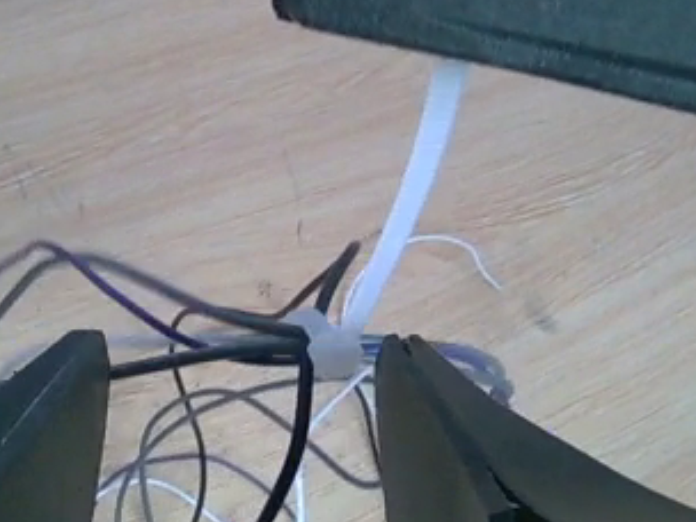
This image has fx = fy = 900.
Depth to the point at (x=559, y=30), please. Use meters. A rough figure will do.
0.10 m
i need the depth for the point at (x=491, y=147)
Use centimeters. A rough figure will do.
57 cm
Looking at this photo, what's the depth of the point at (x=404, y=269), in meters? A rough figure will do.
0.50 m
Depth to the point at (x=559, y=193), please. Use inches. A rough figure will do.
23 in
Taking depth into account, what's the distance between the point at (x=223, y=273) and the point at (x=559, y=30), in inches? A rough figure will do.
14 in
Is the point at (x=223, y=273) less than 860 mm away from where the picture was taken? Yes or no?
Yes
